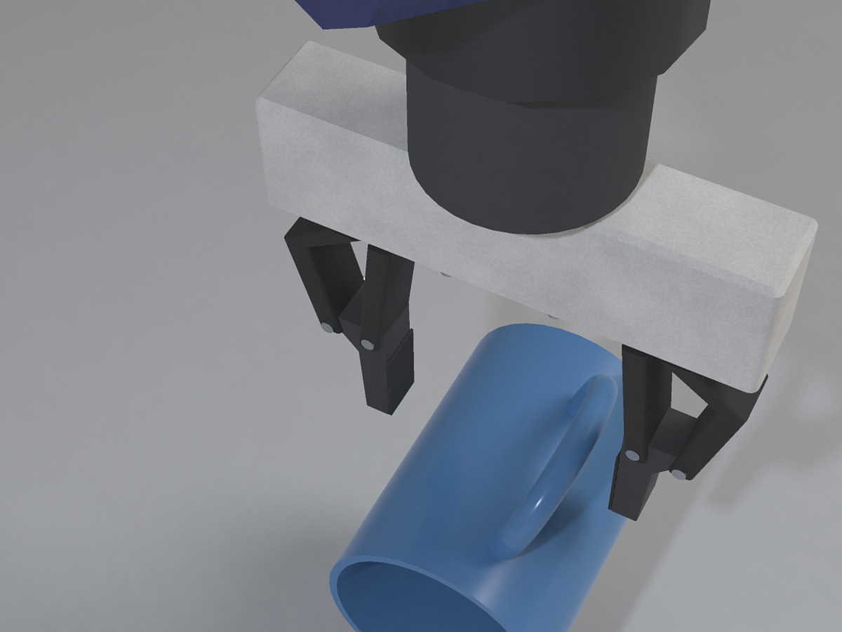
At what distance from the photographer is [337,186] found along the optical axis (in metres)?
0.44

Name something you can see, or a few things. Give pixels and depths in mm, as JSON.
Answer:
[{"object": "mug", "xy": [482, 491], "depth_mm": 506}]

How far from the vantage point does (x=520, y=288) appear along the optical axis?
42.9 centimetres

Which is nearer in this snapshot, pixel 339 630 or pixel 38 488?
pixel 339 630

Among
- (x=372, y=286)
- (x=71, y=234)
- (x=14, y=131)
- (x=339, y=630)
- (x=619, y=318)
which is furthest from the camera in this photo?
(x=14, y=131)

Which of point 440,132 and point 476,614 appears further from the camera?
point 476,614

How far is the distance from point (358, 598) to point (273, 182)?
16.9 centimetres

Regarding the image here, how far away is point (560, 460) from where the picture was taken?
0.48m

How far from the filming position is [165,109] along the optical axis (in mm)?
941

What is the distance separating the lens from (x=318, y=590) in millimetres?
626

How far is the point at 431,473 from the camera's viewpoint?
0.52 meters

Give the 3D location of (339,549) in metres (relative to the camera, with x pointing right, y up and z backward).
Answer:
(-0.034, -0.098, -0.645)

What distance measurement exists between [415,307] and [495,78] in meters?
0.44

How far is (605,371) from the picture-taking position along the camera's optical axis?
0.54m

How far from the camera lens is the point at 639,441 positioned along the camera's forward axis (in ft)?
1.51

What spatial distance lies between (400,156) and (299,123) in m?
0.03

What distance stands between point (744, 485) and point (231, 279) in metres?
0.29

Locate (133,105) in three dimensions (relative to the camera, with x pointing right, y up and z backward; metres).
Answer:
(-0.177, 0.129, -0.944)
